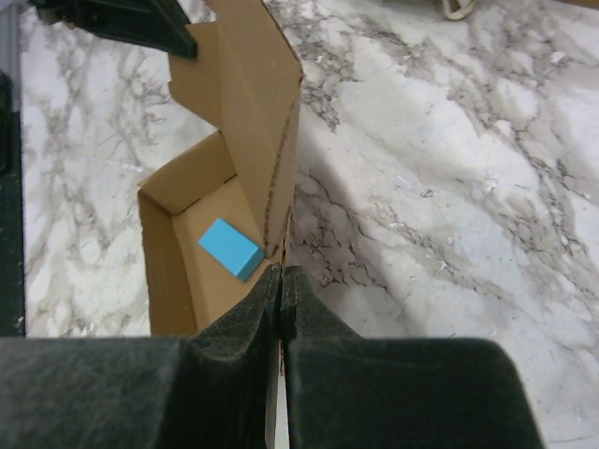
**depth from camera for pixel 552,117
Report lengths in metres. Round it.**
It's about 0.28m away.

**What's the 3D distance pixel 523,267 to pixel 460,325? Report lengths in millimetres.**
Estimated: 59mm.

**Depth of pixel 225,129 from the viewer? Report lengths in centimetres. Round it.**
Depth: 30cm.

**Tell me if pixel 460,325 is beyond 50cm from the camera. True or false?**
false

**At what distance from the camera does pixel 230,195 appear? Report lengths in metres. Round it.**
Close to 0.34m.

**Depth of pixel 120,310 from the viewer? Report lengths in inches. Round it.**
About 14in from the camera.

